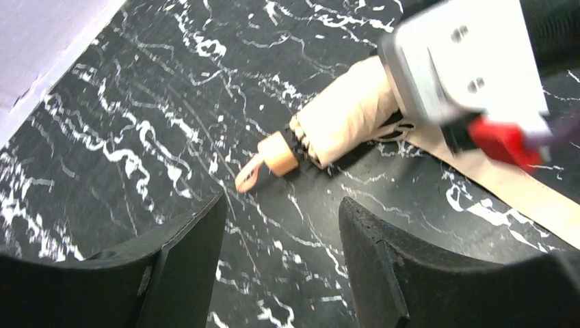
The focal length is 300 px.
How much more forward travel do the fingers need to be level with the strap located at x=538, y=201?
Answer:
Approximately 4.7 cm.
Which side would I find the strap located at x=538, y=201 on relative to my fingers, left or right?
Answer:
Right.
